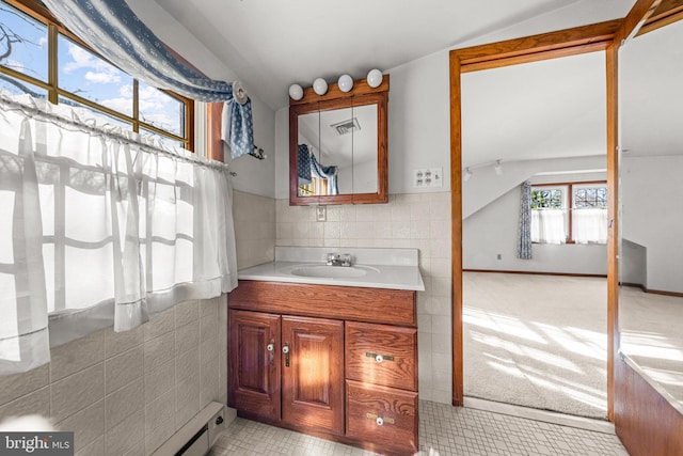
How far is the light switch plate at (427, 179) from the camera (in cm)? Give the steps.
Endpoints: (413, 178), (442, 177)
True size ~ 19.8 cm
Apparent size = sqrt((442 - 413)**2 + (178 - 177)**2) = 29 px
Focal length ~ 250 px
Depth = focal length * true size / apparent size = 250 * 19.8 / 29 = 170.7 cm
